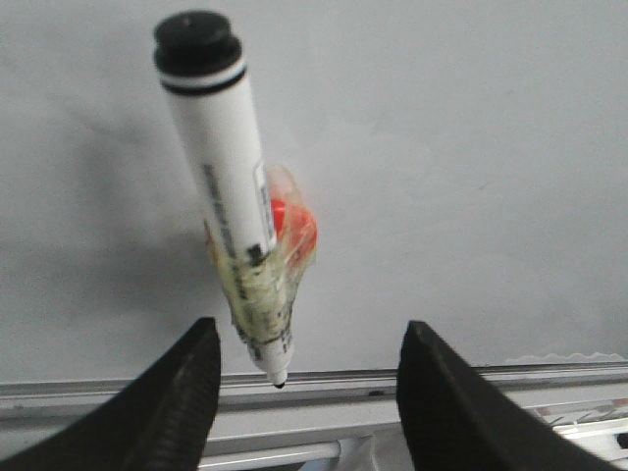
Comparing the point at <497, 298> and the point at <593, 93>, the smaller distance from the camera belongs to the point at <593, 93>.
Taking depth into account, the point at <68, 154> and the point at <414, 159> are 90 mm apart.
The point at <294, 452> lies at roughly 310 mm from the camera.
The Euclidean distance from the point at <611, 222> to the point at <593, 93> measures 76 mm.
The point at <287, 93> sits 114 mm from the camera.
